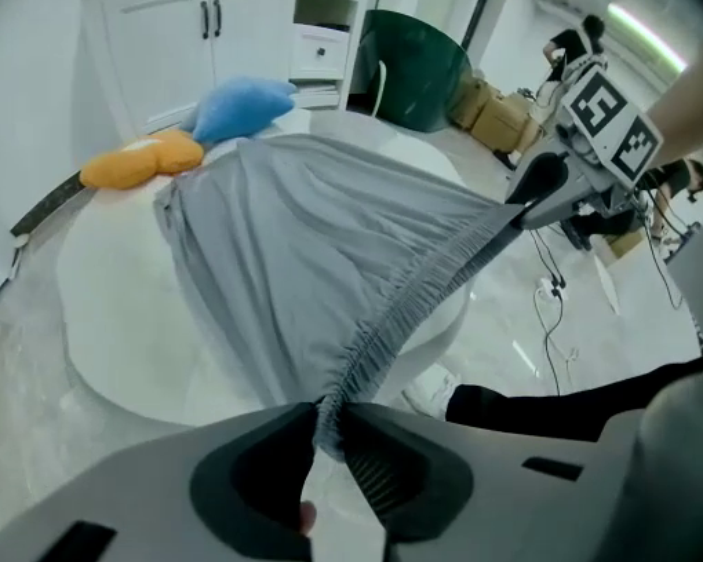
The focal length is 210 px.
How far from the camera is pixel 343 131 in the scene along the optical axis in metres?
0.526

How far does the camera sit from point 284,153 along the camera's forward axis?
1.067 feet

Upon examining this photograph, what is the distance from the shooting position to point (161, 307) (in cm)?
17.3

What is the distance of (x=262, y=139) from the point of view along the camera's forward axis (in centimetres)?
35.2

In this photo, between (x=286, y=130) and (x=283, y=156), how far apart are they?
0.894 ft

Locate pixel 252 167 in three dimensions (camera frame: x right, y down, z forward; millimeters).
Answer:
(-156, -190, 299)

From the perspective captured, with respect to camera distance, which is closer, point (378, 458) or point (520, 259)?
point (378, 458)

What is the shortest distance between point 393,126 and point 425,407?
1613 mm

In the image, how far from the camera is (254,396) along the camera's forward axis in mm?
171

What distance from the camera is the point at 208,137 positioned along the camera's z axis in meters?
0.371

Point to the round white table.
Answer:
(116, 327)

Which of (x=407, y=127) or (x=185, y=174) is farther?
(x=407, y=127)

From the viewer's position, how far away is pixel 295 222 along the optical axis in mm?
251

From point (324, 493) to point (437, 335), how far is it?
35.2 cm

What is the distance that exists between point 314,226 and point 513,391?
67.4cm

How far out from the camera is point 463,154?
131.9cm

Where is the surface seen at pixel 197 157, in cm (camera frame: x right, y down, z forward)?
(-32.7, -28.3, 35.4)

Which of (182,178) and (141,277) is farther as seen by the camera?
(182,178)
